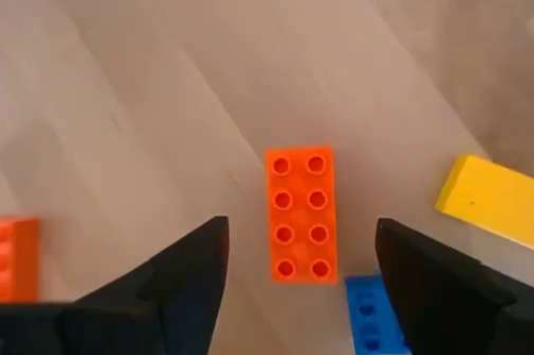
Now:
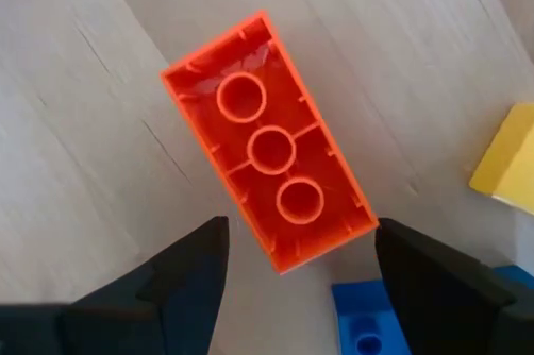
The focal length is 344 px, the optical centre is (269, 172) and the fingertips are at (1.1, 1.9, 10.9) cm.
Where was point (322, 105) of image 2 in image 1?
[342, 164]
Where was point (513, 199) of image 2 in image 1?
[456, 212]
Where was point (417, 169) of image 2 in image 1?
[397, 197]
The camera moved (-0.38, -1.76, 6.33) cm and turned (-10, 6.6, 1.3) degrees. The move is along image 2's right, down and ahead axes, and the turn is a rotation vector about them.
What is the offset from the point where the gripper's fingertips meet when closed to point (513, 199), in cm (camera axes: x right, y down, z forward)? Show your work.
In image 1: (456, 212)
Lens distortion: small
With the camera's turn undone = (456, 212) rotated by (10, -6.6, -1.3) degrees = (407, 148)
Parallax in x = 407 - 513 = -106 px
Pixels from centre = 407 - 269 = 138 px
Depth = (focal length * move right - pixels from centre * move ahead) / parallax = (344 * (-0.38) - 138 * 6.33) / (-106) = (-130.72 - 873.54) / (-106) = -1004.26 / (-106) = 9.5 cm
Right of the camera = (x - centre x) * depth / focal length = (513 - 269) * 9.5 / 344 = 6.7 cm
Down from the camera = (y - centre y) * depth / focal length = (199 - 172) * 9.5 / 344 = 0.7 cm
Offset = (right, down, depth) - fingertips = (6.7, 0.7, 9.5) - (1.1, 1.9, 10.9) = (5.6, -1.2, -1.4) cm
Between the fingers? no
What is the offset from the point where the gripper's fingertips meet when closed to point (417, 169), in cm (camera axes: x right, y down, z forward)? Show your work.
In image 1: (397, 197)
Lens distortion: small
With the camera's turn undone = (397, 197) rotated by (10, -6.6, -1.3) degrees = (354, 135)
Parallax in x = 354 - 417 = -63 px
Pixels from centre = 354 - 269 = 85 px
Depth = (focal length * move right - pixels from centre * move ahead) / parallax = (344 * (-0.38) - 85 * 6.33) / (-63) = (-130.72 - 538.05) / (-63) = -668.77 / (-63) = 10.6 cm
Right of the camera = (x - centre x) * depth / focal length = (417 - 269) * 10.6 / 344 = 4.6 cm
Down from the camera = (y - centre y) * depth / focal length = (169 - 172) * 10.6 / 344 = -0.1 cm
Offset = (right, down, depth) - fingertips = (4.6, -0.1, 10.6) - (1.1, 1.9, 10.9) = (3.5, -2.0, -0.3) cm
Between the fingers? no
